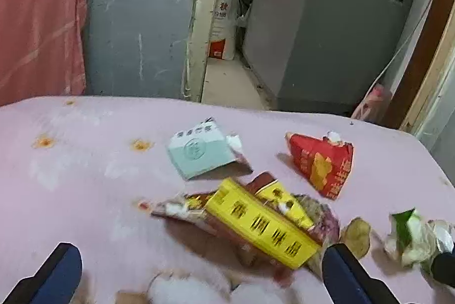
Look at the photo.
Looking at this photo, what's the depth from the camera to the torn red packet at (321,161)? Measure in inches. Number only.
7.4
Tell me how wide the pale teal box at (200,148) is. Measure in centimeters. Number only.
3.7
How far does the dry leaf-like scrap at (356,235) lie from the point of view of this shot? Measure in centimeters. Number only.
16.0
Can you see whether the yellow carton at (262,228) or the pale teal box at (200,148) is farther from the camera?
pale teal box
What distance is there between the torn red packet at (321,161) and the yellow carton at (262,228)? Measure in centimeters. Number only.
8.4
